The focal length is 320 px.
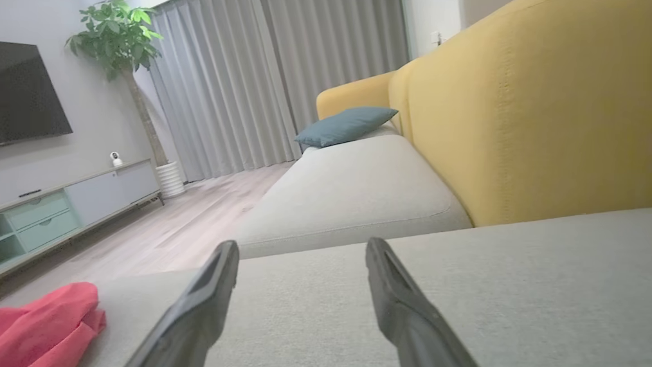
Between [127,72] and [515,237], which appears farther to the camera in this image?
[127,72]

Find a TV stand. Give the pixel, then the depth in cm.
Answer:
[15, 231], 173.2 cm

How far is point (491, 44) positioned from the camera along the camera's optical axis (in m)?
0.549

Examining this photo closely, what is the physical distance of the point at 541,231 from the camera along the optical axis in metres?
0.412

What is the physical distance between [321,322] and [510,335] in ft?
0.526

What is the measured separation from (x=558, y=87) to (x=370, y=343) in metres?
0.469

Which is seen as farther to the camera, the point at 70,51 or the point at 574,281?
the point at 70,51

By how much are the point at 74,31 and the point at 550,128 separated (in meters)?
3.875

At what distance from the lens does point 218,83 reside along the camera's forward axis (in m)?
3.853

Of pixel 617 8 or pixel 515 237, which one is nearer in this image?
pixel 515 237

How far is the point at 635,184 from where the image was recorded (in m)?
0.517

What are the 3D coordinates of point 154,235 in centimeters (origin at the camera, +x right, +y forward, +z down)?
(-122.0, 213.2, 36.4)

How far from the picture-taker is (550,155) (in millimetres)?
525

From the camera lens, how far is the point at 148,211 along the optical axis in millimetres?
2996

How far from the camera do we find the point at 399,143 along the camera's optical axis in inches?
53.36

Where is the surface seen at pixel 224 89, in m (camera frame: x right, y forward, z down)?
(-1.215, 3.857, -1.123)

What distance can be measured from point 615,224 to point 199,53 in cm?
417.0

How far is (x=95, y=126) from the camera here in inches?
114.99
